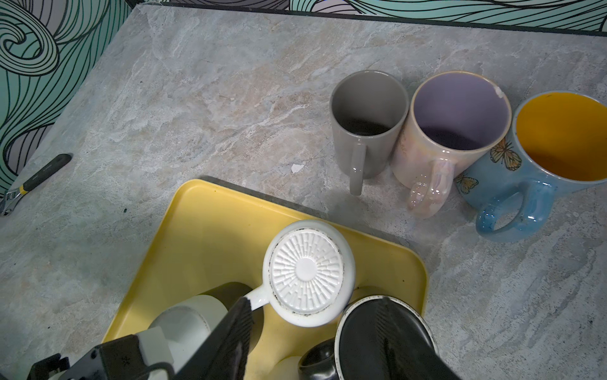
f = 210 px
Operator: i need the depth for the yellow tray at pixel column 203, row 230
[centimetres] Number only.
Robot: 32.6
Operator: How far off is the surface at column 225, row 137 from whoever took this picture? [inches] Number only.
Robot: 14.9
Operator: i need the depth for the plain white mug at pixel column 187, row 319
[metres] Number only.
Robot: 0.199
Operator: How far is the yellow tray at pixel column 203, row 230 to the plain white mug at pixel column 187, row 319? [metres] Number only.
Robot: 0.147
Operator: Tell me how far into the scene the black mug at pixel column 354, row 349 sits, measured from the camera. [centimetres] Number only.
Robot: 17.0
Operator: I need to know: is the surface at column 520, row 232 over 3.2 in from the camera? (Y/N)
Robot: Y.
